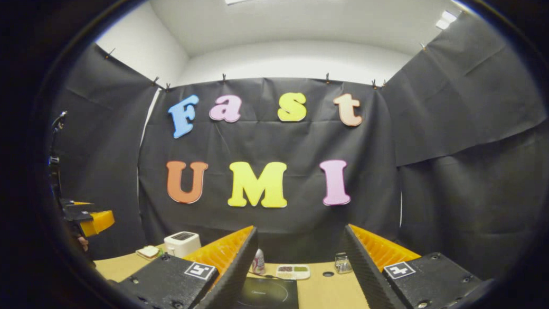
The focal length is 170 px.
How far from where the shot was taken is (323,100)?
1.22 metres

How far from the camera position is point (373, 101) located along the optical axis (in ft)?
3.79

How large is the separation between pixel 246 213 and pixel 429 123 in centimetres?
124.0

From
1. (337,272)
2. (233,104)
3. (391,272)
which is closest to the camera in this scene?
(391,272)

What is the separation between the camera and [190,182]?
99.4cm

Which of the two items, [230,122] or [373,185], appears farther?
[230,122]

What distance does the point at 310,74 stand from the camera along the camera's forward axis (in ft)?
4.45

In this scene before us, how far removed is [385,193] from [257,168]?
85.2cm

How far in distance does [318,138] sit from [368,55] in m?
1.91

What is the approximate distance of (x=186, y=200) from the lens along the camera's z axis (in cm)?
95.5

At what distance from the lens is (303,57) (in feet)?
5.63

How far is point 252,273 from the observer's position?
2.036 ft

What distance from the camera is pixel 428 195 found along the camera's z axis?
604 mm

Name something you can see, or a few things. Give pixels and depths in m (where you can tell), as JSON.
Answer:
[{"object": "small glass jar", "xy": [343, 263]}, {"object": "induction cooktop", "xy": [268, 302]}, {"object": "small divided tray", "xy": [293, 271], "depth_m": 0.633}]

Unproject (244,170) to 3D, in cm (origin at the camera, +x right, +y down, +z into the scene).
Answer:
(-19.5, 11.2, 106.5)

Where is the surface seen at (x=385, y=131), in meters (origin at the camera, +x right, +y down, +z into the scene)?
(0.799, -0.206, 1.041)

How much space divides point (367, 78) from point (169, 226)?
2.14 metres

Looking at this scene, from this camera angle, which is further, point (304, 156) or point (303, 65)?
point (303, 65)
